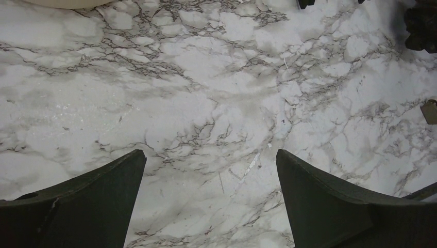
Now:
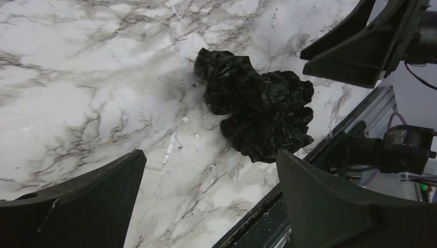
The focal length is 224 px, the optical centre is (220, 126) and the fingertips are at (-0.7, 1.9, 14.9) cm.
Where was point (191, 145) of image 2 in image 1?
[268, 168]
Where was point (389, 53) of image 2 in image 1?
out of view
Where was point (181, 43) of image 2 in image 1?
[282, 86]
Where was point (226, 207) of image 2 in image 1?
[279, 232]
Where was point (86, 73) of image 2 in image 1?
[216, 91]
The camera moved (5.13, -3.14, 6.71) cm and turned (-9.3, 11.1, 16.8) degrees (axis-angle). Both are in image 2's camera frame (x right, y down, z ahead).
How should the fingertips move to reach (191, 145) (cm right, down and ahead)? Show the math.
Same point in image 1: (268, 168)
Lens distortion: small
With the camera's turn undone = (268, 168) rotated by (9.3, -11.1, -16.8) degrees = (229, 122)
Shift in x = 229 - 191 = 38 px
Pixels from centre = 229 - 220 = 9 px
Depth = (focal length · move right - pixels from centre · move ahead) / shift = (224 · 5.13 - 9 · 6.71) / 38 = (1149.12 - 60.39) / 38 = 1088.73 / 38 = 28.7 cm
Right of the camera = (x - centre x) · depth / focal length = (191 - 220) · 28.7 / 224 = -3.7 cm
Down from the camera = (y - centre y) · depth / focal length = (145 - 126) · 28.7 / 224 = 2.4 cm
From the fingertips = (right, down, depth) - fingertips = (-3.7, 2.4, 28.7) - (-0.7, 1.9, 14.9) = (-3.0, 0.5, 13.8) cm
Between the fingers? no
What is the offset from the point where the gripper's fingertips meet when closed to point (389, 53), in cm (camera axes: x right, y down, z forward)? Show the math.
Same point in image 1: out of view, so can't triangulate
Depth by eye ≈ 23.3 cm
Right of the camera ≈ 17.9 cm
Down from the camera ≈ -7.7 cm
From the fingertips = (right, down, depth) - fingertips = (17.9, -7.7, 23.3) - (-0.7, 1.9, 14.9) = (18.6, -9.6, 8.4) cm
Between the fingers? no
